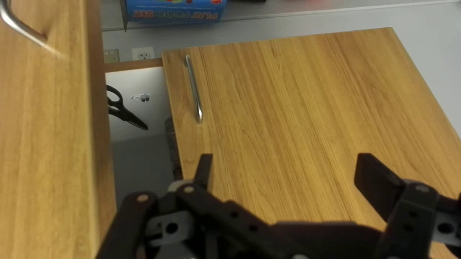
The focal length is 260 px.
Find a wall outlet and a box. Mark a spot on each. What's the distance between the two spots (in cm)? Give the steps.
Wall outlet: pixel (143, 53), depth ~ 83.1 cm
Box: pixel (165, 12), depth ~ 75.7 cm
Gap across the image ~ 13.2 cm
Depth gap = 83.1 - 75.7 = 7.4 cm
Total distance = sqrt(gap across the image**2 + depth gap**2) = sqrt(13.2**2 + 7.4**2) = 15.1 cm
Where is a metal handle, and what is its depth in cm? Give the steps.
Position in the image: (199, 112)
Opposite edges: (188, 54), (201, 123)
Size in pixels = sqrt((201 - 188)**2 + (123 - 54)**2) = 70 px
Physical size ~ 10.6 cm
Depth = focal length * physical size / size in pixels = 260 * 10.6 / 70 = 39.4 cm
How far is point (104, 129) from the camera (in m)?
0.180
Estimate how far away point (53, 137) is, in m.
0.164
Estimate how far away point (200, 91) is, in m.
0.402
